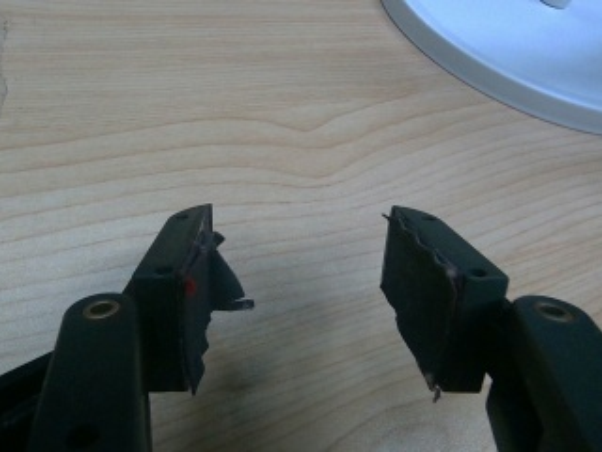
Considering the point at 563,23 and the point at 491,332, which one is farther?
the point at 563,23

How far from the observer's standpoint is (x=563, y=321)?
7.0 cm

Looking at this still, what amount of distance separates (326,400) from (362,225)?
0.063 meters

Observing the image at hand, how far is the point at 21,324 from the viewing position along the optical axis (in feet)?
0.360

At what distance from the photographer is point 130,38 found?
0.604 feet

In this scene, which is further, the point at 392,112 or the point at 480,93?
the point at 480,93

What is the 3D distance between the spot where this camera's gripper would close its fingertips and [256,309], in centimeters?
3.1

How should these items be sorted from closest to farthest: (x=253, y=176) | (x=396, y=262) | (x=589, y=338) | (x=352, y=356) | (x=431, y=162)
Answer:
(x=589, y=338)
(x=396, y=262)
(x=352, y=356)
(x=253, y=176)
(x=431, y=162)

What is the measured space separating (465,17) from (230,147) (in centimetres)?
15.5

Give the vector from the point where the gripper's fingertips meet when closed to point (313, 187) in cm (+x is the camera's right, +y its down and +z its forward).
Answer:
(0.5, -1.7, 4.6)

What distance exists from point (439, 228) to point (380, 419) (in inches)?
2.38

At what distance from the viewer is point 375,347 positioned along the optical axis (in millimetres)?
129

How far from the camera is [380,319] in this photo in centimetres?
13.4

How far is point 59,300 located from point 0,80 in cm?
10.5

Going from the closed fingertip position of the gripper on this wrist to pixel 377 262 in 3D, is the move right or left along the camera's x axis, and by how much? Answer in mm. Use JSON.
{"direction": "right", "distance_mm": 27}

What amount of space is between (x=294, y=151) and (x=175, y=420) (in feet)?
0.349

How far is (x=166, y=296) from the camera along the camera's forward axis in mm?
69

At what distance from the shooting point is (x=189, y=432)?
0.105 metres

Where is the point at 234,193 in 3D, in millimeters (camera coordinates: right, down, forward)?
(-25, -12, 149)

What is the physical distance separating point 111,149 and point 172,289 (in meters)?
0.101

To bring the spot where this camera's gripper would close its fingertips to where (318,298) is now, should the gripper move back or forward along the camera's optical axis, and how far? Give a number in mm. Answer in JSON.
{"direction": "forward", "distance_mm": 22}

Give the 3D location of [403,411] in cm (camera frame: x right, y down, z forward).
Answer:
(2.9, 5.3, 12.0)

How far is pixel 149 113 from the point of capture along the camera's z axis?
0.162 m

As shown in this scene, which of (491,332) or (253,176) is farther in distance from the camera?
(253,176)

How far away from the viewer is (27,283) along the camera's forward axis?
4.57 inches

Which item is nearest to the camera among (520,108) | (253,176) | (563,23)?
(253,176)

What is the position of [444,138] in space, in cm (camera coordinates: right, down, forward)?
(6.4, -3.9, 18.8)
